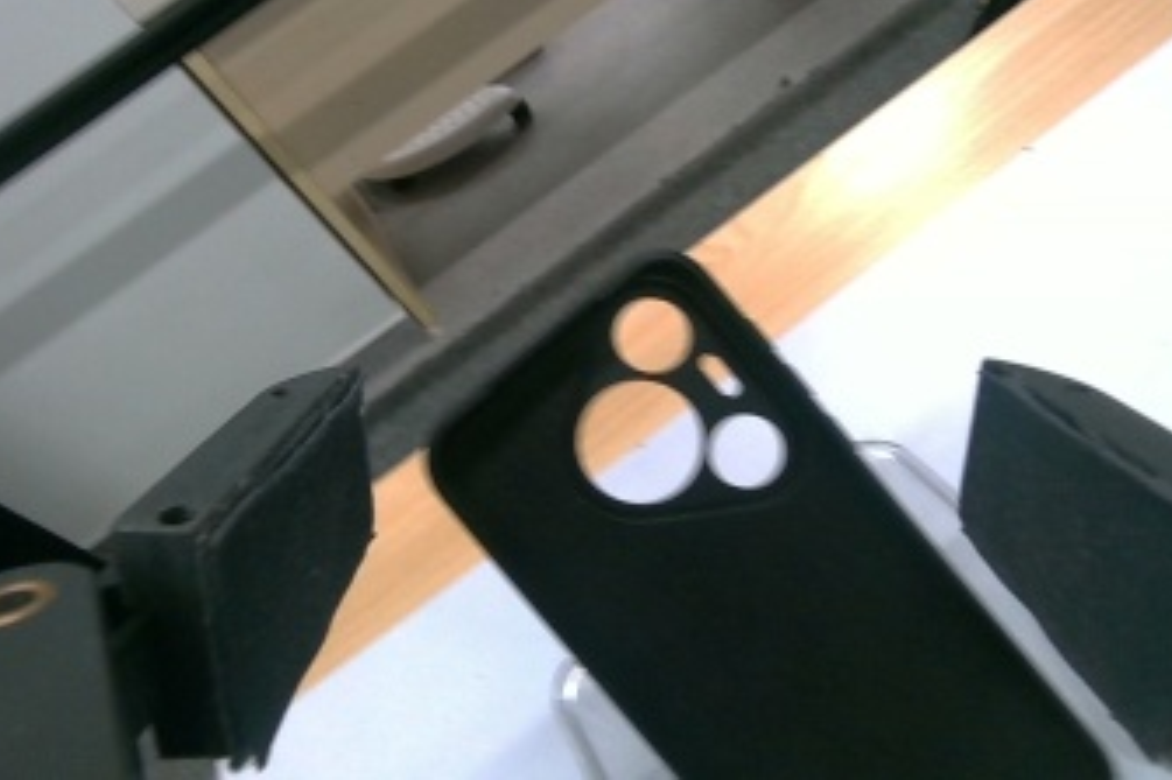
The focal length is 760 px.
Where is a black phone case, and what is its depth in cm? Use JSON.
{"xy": [774, 627], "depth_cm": 17.6}
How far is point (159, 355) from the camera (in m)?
1.233
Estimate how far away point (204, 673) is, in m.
0.063
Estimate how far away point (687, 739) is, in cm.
17.5
